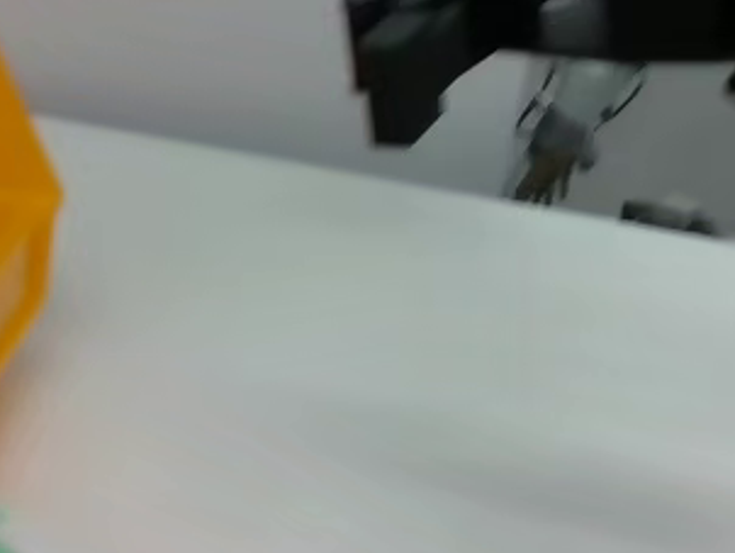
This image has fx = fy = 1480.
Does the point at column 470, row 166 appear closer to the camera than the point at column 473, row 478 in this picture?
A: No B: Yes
A
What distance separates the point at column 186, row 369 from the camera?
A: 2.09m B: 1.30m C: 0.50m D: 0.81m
C
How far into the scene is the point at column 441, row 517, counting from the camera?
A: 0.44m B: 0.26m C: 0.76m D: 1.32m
A
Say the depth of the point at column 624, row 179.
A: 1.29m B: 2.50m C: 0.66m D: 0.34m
B
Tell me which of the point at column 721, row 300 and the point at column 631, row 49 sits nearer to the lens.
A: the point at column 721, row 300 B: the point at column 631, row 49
B
